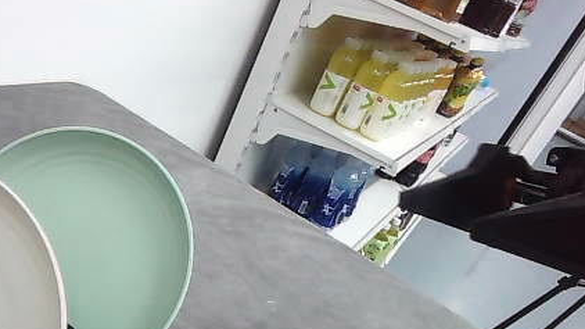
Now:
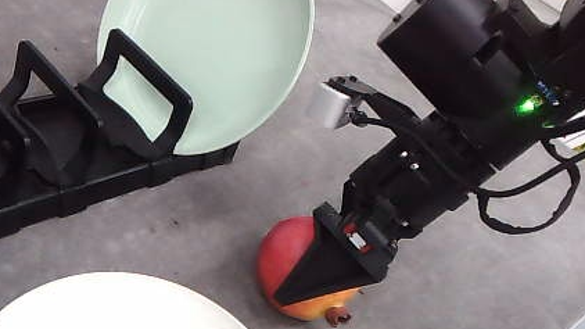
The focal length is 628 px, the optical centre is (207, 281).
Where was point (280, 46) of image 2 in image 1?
[158, 256]
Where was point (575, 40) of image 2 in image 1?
moved
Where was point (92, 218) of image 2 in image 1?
out of view
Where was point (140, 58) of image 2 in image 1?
hidden
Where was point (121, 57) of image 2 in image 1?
out of view
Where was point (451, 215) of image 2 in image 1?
out of view
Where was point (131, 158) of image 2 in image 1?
out of view
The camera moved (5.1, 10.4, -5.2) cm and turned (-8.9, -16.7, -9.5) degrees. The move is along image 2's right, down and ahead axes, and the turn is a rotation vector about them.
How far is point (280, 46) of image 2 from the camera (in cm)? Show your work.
Match in image 1: (158, 256)
Lens distortion: small
Corrected for the turn = (158, 256) rotated by (8.9, 16.7, 9.5) degrees = (357, 163)
Parallax in y = 163 - 46 = 117 px
Pixels from centre = 163 - 281 = -118 px
Depth = (focal length * move down - pixels from centre * move ahead) / parallax = (628 * 10.4 - (-118) * (-5.2)) / 117 = (6531.2 - 613.6) / 117 = 5917.6 / 117 = 50.6 cm
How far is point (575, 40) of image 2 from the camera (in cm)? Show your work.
Match in image 1: it moved, so can't triangulate
Estimated depth: about 32.7 cm
